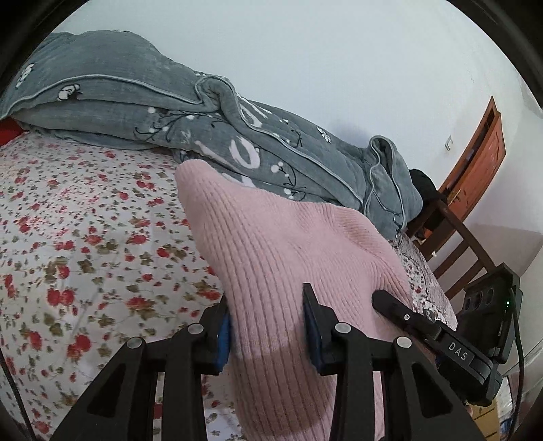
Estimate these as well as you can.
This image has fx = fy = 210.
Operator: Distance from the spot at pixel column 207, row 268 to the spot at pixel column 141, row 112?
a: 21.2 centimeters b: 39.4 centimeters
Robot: b
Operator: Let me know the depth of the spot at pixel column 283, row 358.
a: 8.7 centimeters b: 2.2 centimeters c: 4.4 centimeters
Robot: a
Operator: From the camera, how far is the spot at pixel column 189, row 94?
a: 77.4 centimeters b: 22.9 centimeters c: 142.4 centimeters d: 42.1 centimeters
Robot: d
